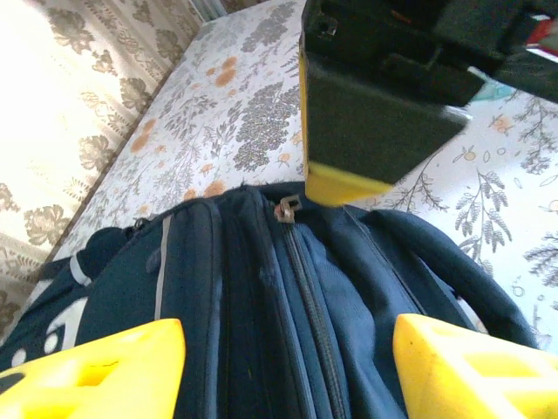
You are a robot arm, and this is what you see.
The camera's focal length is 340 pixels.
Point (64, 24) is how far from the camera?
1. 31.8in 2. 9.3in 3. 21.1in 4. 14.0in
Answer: 3.
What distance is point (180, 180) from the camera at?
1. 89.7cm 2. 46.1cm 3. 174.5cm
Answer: 2.
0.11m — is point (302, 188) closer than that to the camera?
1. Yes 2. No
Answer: 2.
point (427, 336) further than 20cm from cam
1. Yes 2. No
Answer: 2.
